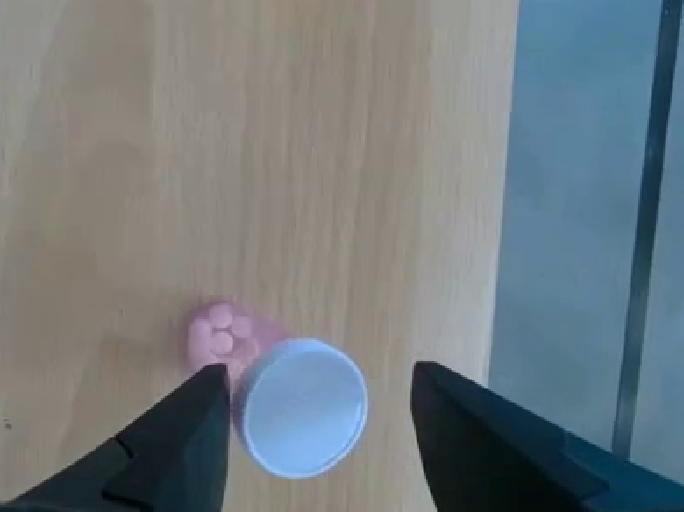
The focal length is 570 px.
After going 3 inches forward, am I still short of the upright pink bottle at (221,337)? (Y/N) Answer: N.
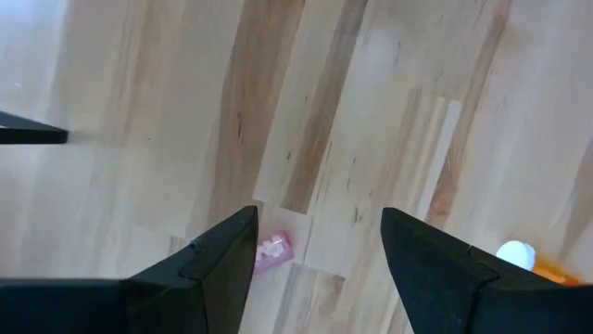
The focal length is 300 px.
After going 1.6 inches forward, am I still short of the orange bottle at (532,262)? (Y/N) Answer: Y.
